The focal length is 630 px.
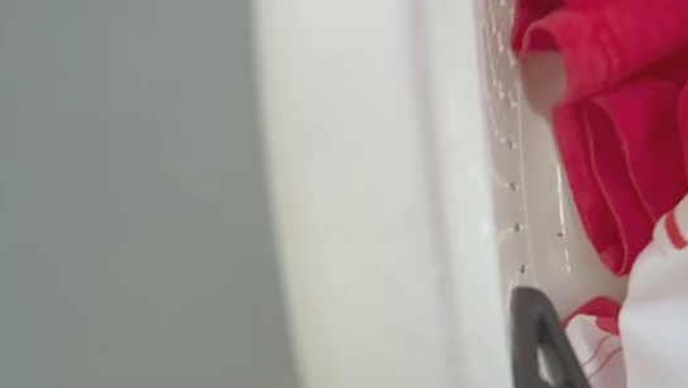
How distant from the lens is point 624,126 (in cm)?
15.9

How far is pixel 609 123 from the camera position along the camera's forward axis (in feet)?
0.55

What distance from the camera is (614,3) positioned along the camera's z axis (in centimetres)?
16.1

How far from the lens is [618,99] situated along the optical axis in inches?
6.34
